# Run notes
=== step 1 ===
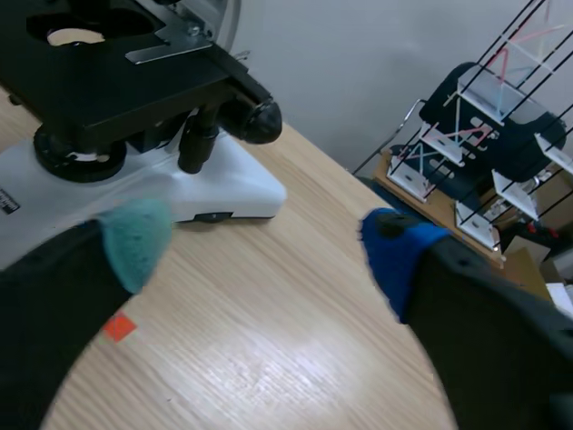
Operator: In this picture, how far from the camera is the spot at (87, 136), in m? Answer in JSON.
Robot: {"estimate_m": 0.170}
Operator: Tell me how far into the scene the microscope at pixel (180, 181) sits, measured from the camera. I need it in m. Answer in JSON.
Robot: {"estimate_m": 0.340}
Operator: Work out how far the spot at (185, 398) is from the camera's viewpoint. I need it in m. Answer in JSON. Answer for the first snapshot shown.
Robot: {"estimate_m": 0.284}
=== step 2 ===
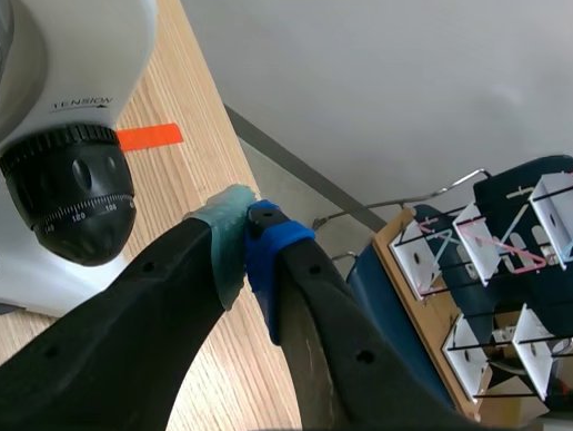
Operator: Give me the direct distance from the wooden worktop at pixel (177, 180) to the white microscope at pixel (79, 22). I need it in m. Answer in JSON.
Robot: {"estimate_m": 0.267}
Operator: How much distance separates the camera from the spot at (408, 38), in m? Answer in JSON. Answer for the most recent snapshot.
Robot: {"estimate_m": 1.038}
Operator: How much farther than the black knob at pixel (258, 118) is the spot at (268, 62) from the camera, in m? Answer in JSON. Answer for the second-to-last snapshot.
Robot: {"estimate_m": 0.924}
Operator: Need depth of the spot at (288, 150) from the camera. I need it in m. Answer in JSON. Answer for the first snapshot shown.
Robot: {"estimate_m": 0.543}
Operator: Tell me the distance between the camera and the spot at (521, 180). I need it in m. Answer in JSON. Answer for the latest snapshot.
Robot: {"estimate_m": 0.974}
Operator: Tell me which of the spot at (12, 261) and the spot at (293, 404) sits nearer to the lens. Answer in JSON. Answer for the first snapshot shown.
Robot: {"estimate": "spot at (12, 261)"}
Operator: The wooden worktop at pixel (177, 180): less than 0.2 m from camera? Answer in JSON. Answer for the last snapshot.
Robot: {"estimate": false}
